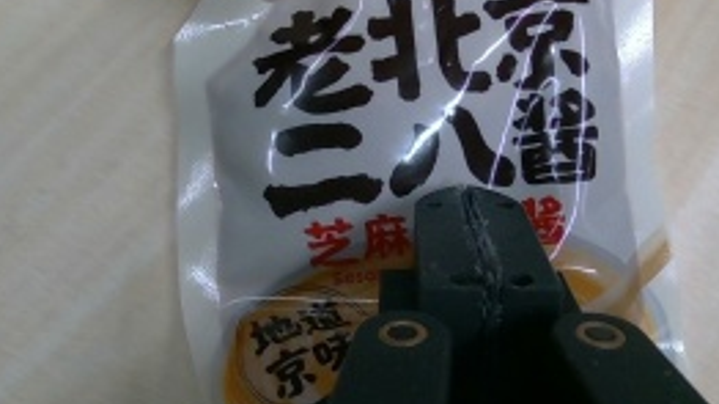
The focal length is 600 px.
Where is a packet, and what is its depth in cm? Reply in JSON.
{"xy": [413, 48], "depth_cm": 9.5}
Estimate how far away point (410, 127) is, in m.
0.094
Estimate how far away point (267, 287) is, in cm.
9.1
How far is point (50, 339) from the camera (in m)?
0.103
